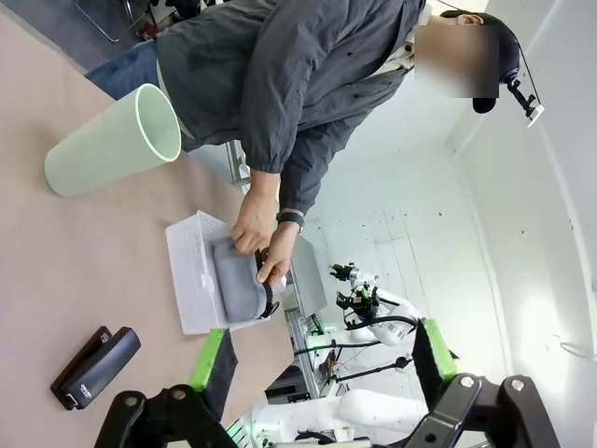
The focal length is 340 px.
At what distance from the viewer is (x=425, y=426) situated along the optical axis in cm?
7.1

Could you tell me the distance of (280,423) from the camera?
3.039ft

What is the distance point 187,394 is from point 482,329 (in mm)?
3772

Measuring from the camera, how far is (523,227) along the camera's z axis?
2.377 meters

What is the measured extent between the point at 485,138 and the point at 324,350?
2.295 m

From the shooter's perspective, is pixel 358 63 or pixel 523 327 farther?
pixel 523 327

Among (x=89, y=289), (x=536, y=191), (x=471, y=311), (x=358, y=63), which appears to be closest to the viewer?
(x=89, y=289)

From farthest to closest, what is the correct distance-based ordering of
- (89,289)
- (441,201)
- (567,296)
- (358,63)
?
(441,201)
(567,296)
(358,63)
(89,289)

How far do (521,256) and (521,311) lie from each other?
0.556 metres

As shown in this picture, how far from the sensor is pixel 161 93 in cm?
33.6

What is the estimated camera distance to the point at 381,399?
88.1 centimetres

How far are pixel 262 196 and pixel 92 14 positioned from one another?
1.792 metres

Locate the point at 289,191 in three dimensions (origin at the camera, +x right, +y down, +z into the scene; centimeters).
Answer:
(-2.4, -9.4, 84.6)

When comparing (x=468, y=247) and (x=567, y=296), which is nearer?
(x=567, y=296)

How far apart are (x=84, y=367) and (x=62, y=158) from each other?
0.223 m

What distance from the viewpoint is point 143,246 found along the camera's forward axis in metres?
0.492

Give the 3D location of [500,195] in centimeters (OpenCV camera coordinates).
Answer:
(181.6, -30.6, 267.6)

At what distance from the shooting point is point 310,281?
253.9 centimetres

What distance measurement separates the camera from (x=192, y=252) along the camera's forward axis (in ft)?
1.803

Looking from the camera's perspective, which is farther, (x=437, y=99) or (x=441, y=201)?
(x=441, y=201)

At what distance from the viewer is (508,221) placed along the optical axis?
2.616 metres

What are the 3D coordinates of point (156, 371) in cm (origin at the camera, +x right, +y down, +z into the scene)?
(-20.6, 20.5, 42.8)

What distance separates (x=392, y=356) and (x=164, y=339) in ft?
10.336
